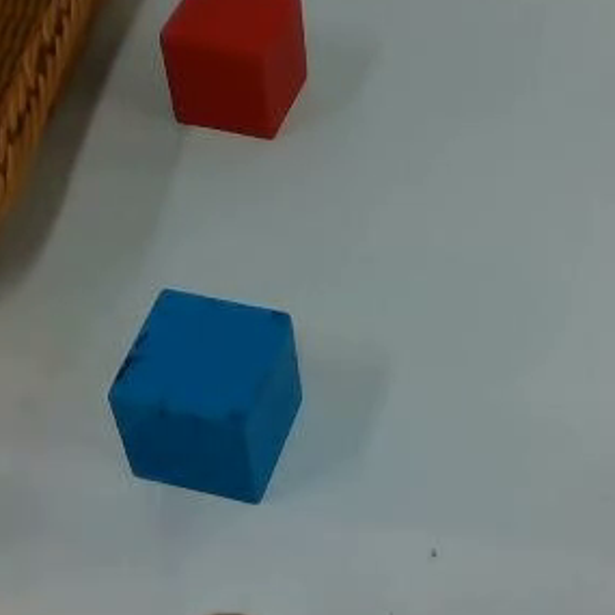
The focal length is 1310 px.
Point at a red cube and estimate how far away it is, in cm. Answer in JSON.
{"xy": [234, 33], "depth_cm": 55.4}
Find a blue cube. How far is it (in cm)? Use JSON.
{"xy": [206, 389], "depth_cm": 42.9}
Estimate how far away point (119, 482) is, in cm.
46.9
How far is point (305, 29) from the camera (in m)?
0.632
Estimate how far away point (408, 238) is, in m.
0.536
